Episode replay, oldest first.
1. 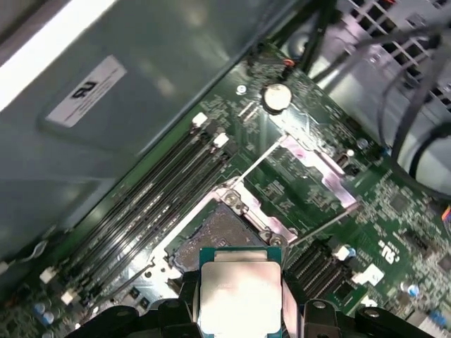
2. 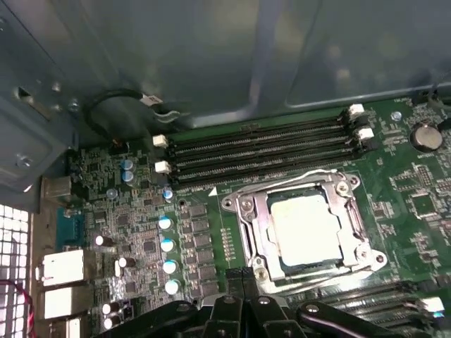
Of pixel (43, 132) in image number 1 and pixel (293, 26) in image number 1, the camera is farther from pixel (293, 26) in image number 1.
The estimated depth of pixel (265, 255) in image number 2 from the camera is 18 centimetres.
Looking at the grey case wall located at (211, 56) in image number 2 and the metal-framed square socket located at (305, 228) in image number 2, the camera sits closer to the grey case wall.
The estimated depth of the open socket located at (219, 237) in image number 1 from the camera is 20 centimetres.
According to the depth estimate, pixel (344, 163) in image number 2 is 21 centimetres from the camera.
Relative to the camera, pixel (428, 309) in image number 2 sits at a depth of 16 centimetres.
